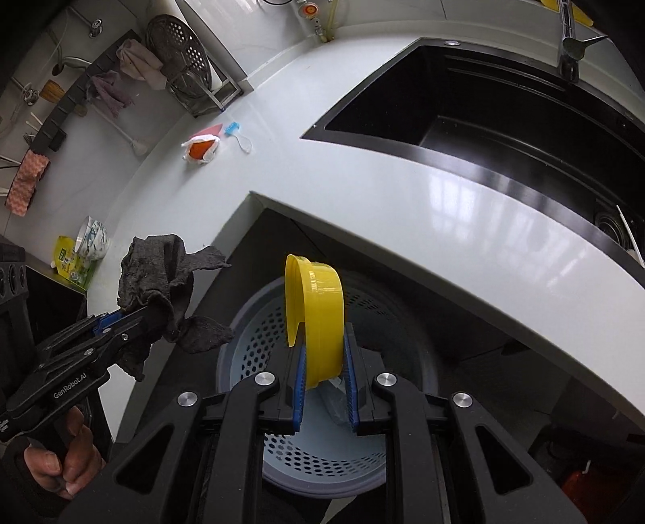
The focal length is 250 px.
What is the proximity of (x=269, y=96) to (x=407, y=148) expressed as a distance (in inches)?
14.61

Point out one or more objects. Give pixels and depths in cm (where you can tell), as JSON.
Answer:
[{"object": "rag", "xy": [161, 282], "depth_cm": 14.6}, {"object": "steamer rack", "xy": [189, 68]}, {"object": "yellow plastic bowl", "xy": [318, 315], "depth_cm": 10.4}]

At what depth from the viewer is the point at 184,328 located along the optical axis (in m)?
0.163

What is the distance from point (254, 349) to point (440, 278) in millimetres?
273

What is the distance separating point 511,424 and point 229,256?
568 millimetres

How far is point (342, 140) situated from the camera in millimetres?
252

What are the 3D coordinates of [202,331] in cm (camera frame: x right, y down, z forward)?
(-9.2, 4.3, 17.0)

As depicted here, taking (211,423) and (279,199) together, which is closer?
(211,423)

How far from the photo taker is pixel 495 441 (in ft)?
0.148

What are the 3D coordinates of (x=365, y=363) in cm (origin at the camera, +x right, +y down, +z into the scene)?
(1.6, 3.4, 8.9)

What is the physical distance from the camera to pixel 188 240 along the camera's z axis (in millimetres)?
299

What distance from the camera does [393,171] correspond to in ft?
0.681

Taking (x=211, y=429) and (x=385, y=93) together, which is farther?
(x=385, y=93)

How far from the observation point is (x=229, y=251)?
0.300 meters

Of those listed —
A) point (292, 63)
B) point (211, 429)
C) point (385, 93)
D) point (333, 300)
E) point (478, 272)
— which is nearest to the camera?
point (211, 429)

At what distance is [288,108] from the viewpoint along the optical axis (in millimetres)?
343

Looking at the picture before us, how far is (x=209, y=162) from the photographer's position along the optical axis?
374 mm

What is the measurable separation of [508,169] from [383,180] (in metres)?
0.368
